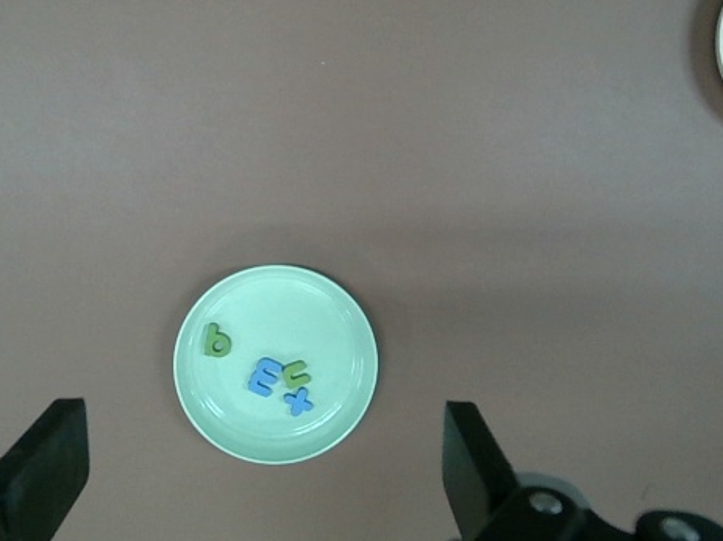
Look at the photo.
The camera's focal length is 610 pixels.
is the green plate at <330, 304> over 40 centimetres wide no
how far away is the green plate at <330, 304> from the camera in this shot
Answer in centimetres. 61.3 centimetres
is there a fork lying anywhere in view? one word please no
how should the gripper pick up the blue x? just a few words pinch it gently by its edges
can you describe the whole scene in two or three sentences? a round mint green plate sits on a plain brownish-grey surface, holding a few small blue and green letter-shaped pieces. dark gripper fingers poke in from the bottom left and bottom right. the edge of another pale object just shows at the top right.
